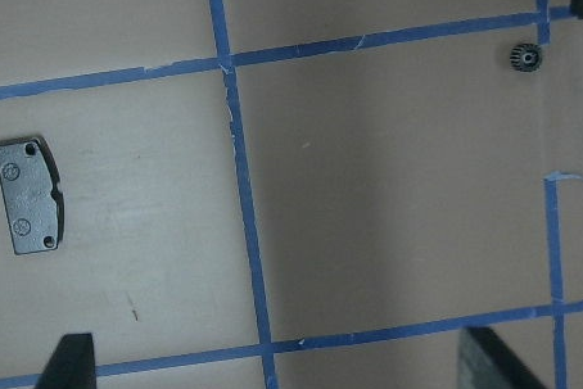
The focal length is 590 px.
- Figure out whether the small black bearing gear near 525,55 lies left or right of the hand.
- The answer is right.
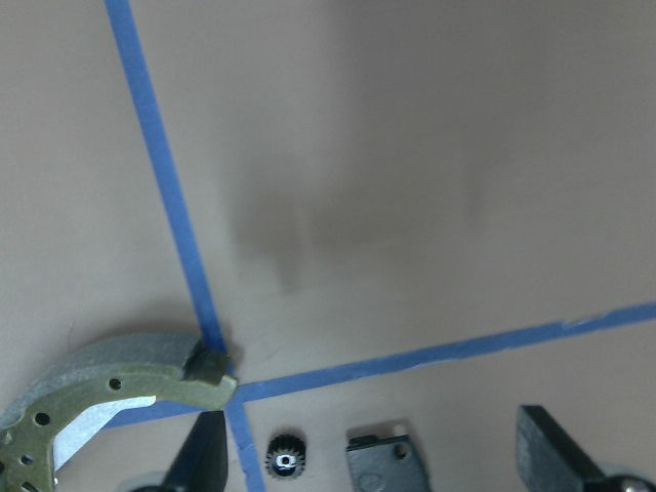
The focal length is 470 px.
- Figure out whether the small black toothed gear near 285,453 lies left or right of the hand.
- The answer is left.
